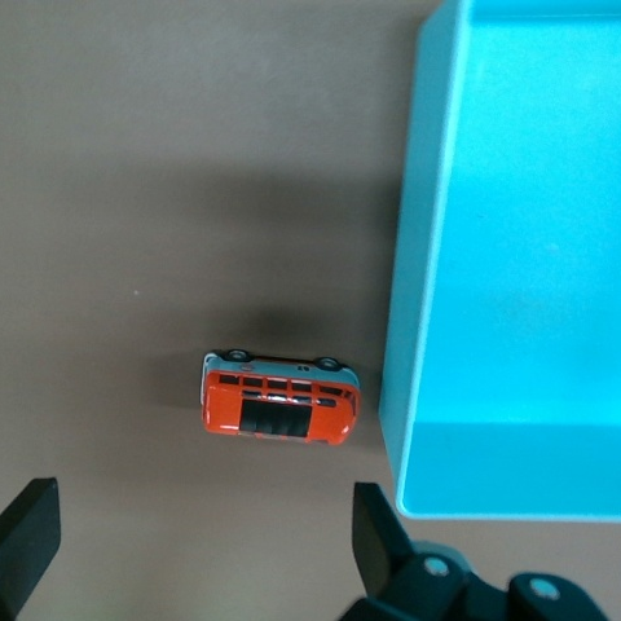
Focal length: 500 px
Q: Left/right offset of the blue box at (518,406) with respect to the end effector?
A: Right by 0.24 m
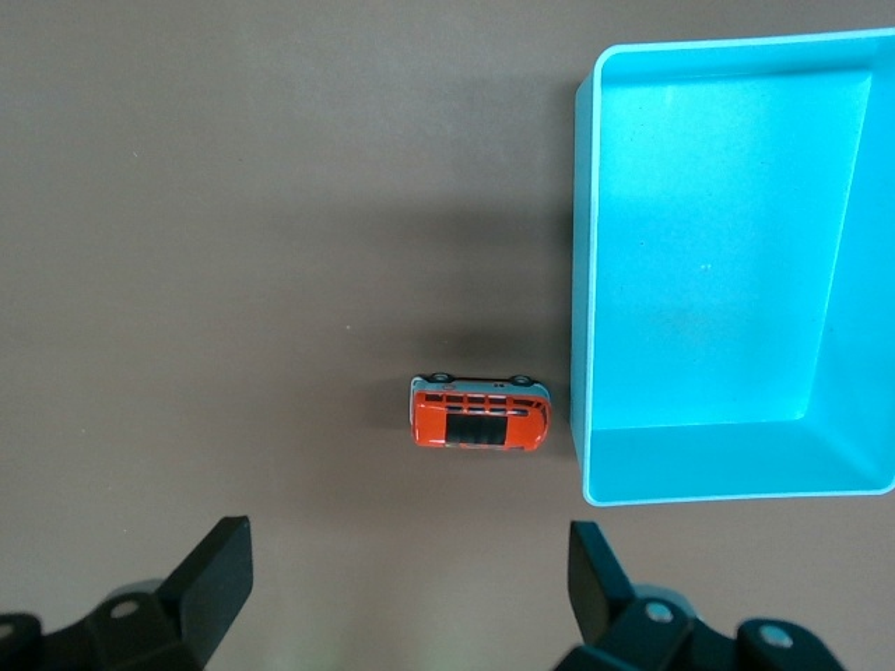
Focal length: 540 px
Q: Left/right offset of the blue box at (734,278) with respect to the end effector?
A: Right by 0.26 m
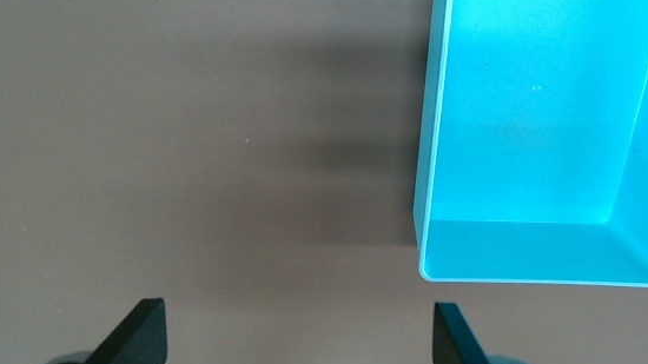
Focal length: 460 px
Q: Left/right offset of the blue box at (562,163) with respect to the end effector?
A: Right by 0.26 m
